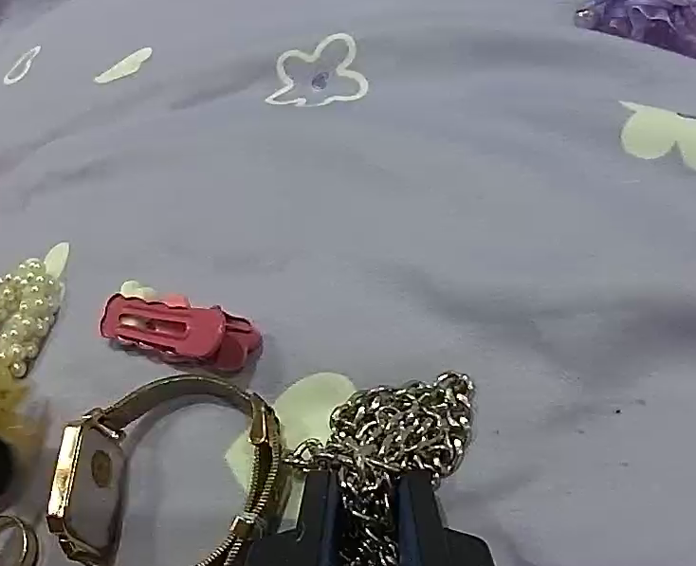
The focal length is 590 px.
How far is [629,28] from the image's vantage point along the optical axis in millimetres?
186

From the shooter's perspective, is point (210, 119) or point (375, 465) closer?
point (375, 465)

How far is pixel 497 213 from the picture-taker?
0.155m

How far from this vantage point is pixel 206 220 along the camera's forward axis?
7.81 inches

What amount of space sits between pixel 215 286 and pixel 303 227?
0.107 feet

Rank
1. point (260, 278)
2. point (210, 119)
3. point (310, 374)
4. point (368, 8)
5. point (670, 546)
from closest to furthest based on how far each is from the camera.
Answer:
point (670, 546) → point (310, 374) → point (260, 278) → point (210, 119) → point (368, 8)

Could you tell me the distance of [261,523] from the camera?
0.123 metres

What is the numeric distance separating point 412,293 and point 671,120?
0.304ft

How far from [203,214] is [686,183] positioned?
154 millimetres

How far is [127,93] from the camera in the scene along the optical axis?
28.2cm

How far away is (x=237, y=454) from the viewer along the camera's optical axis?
0.143 metres

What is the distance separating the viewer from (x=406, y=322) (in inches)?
5.75

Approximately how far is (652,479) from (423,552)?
5.2 centimetres

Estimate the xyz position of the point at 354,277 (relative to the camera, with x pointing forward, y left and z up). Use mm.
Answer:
(160, -2, 2)

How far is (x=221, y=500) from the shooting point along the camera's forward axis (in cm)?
13.5

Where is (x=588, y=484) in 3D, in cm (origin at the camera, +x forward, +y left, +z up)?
(10.7, -4.9, -4.0)

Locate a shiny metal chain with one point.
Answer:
(397, 437)

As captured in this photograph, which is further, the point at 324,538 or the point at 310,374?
the point at 310,374
